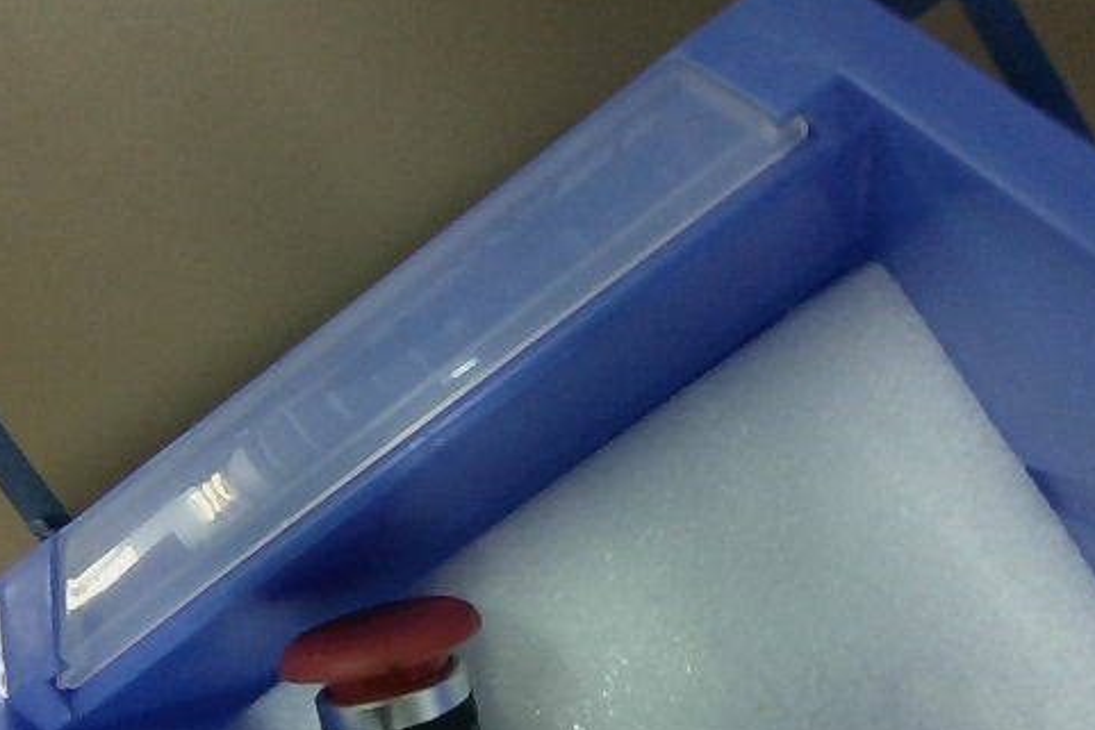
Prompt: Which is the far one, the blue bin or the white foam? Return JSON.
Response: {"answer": "white foam"}

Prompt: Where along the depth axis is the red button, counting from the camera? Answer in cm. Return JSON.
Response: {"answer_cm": 18.5}

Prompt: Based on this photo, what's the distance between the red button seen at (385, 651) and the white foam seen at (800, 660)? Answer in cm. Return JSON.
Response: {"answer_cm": 8.4}

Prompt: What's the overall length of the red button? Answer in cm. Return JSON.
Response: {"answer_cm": 3.6}

